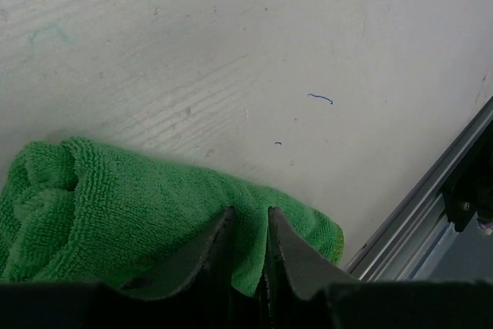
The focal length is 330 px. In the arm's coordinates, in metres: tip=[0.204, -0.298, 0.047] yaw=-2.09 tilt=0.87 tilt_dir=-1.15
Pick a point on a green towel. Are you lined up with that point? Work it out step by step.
Green towel: pixel (88, 209)
Spot straight below the gripper: (246, 208)
Error right in the picture ~ -0.064 m
Error up in the picture ~ 0.013 m
Picture right, in the arm's axes = (cos(yaw), sin(yaw)) = (cos(-2.09), sin(-2.09)) = (-0.496, -0.868)
Picture up, in the arm's axes = (-sin(yaw), cos(yaw)) = (0.868, -0.496)
Move = error right * picture right + error up * picture up = -0.064 * (-0.496, -0.868) + 0.013 * (0.868, -0.496) = (0.043, 0.049) m
Goal = tip + move = (0.204, -0.298) + (0.043, 0.049) = (0.247, -0.249) m
Distance to move = sqrt(0.043**2 + 0.049**2) = 0.065 m
Lined up (within 0.02 m)? 0.065 >= 0.02, so no
